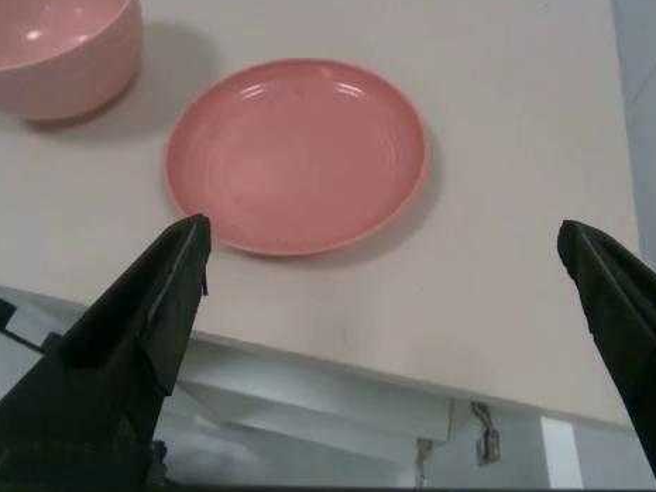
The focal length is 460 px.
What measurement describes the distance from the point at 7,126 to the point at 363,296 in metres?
0.31

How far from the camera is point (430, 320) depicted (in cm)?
27.4

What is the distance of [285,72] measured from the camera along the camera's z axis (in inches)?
14.23

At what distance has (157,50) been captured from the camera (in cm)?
42.3

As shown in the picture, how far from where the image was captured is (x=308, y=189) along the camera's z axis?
331mm

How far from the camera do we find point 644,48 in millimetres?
627

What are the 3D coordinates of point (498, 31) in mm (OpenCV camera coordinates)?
(170, -214, 445)

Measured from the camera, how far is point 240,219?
31.5 cm

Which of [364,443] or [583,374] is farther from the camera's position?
[364,443]

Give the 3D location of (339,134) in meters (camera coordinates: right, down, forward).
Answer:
(0.009, -0.086, 0.352)

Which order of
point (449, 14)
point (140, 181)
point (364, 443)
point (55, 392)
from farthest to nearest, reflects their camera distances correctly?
point (364, 443), point (449, 14), point (140, 181), point (55, 392)

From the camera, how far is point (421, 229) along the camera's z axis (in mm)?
310

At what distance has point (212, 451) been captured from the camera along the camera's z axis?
945 millimetres

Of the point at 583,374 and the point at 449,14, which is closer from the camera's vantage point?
the point at 583,374

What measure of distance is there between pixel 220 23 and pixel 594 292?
44.7cm

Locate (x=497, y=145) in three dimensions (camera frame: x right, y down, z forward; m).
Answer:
(0.134, -0.079, 0.355)

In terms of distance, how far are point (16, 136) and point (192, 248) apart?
33.8cm

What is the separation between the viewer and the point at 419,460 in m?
0.75

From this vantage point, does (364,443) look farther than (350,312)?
Yes

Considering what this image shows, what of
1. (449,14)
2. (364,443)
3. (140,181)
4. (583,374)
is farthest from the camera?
(364,443)

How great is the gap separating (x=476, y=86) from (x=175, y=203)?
273 millimetres

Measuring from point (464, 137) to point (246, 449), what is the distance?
81.2 centimetres

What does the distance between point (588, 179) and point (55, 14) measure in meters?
0.43
